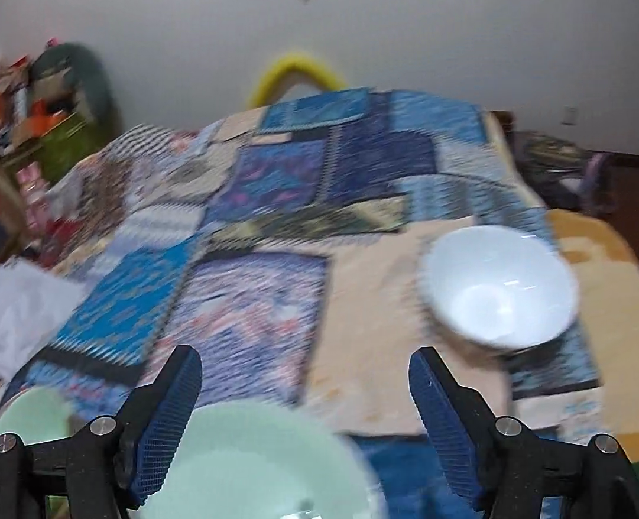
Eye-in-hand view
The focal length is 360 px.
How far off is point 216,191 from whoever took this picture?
around 67.9 cm
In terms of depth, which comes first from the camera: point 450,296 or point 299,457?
point 299,457
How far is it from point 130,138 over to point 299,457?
around 102.9 cm
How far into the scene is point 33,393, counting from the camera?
around 24.9 cm
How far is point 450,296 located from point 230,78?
around 148.1 cm
